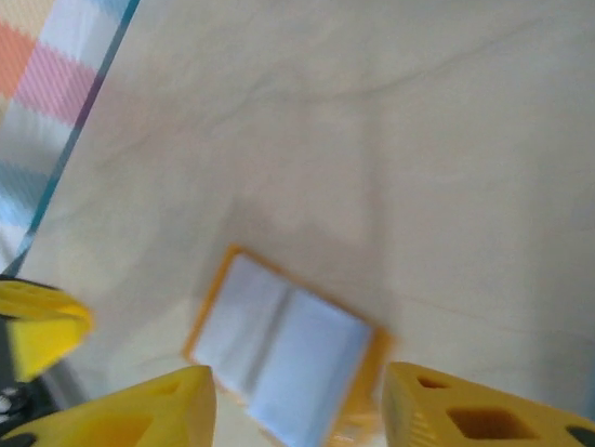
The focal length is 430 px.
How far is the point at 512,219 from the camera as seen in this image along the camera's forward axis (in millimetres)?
237

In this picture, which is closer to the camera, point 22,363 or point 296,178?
point 22,363

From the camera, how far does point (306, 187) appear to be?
1.076 feet

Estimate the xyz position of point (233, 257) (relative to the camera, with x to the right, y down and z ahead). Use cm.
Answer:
(-5.4, 2.8, 35.4)

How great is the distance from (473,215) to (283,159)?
158mm

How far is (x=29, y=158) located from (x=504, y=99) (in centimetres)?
63.8

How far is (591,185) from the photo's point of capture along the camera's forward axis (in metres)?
0.220

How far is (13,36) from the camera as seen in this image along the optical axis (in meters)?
0.556

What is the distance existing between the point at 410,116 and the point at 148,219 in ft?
0.927

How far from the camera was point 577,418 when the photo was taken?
65 mm

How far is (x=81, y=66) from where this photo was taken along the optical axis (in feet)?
2.055

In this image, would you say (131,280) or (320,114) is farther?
(131,280)

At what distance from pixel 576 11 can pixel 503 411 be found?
26.6 cm

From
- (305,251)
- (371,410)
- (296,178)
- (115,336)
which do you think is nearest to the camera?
(371,410)

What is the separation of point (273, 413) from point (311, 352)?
5.0 centimetres

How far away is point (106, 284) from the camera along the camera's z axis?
17.84 inches

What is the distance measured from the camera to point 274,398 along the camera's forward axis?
0.927ft

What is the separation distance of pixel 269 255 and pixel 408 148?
130 millimetres

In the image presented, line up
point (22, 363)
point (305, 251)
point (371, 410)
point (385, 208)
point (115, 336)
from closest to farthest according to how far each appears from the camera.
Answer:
point (22, 363) < point (371, 410) < point (385, 208) < point (305, 251) < point (115, 336)

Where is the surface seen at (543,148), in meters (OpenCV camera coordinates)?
(0.137, -0.041, 0.237)

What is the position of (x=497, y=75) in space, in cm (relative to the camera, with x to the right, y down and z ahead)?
(12.3, -9.1, 26.3)

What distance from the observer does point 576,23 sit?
24.5 centimetres

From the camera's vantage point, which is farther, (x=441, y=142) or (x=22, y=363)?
(x=441, y=142)
